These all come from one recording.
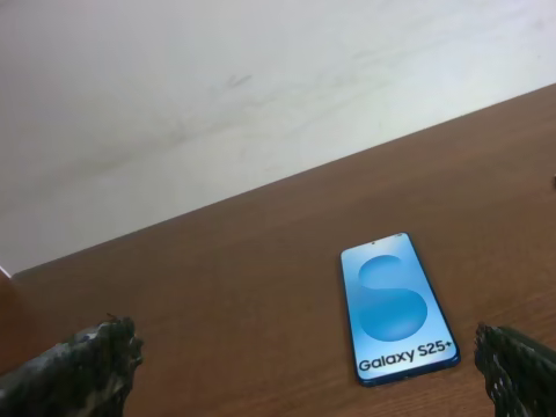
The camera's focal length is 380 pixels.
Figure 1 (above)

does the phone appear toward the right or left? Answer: right
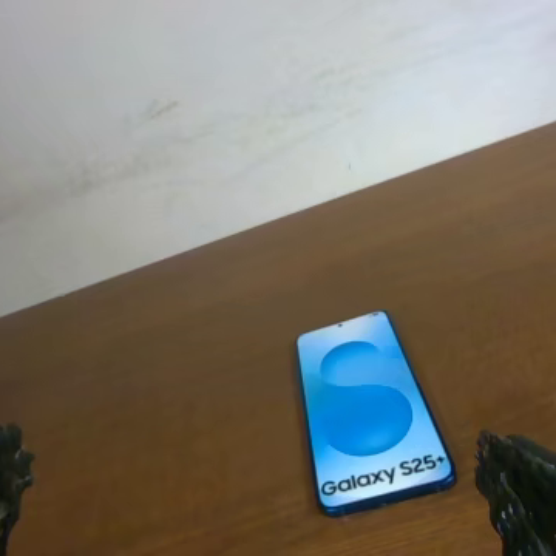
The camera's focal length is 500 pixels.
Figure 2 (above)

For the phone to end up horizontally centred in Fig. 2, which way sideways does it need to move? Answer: left
